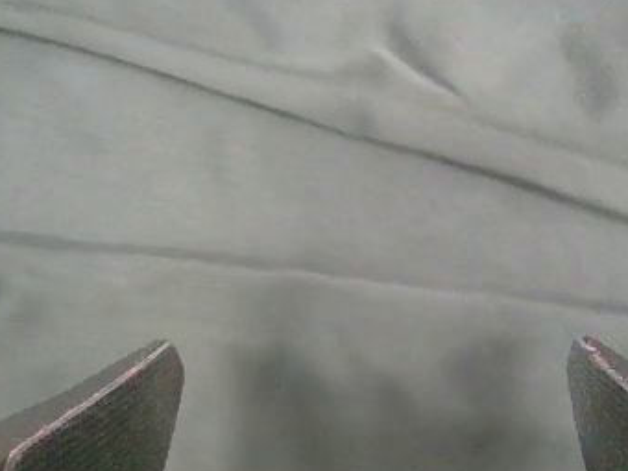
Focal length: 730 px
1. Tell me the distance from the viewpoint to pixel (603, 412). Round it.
12 centimeters
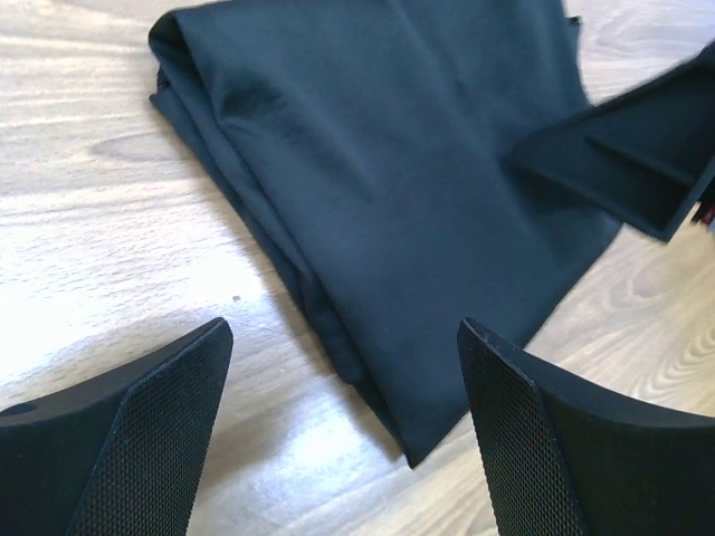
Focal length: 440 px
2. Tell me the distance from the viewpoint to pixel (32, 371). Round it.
14 centimeters
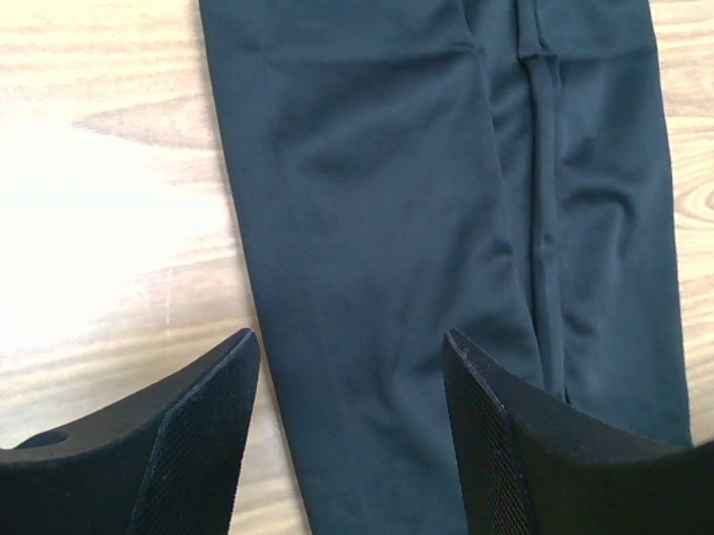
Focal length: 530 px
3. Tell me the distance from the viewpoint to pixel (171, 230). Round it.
20 centimeters
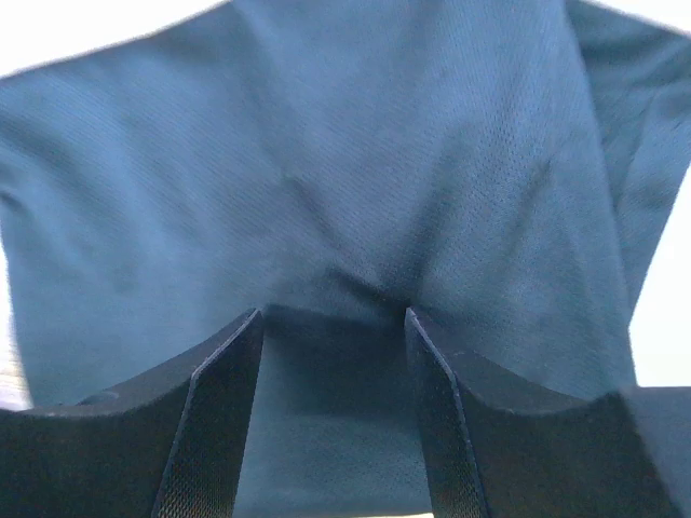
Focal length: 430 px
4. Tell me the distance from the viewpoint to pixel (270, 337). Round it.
18 centimeters
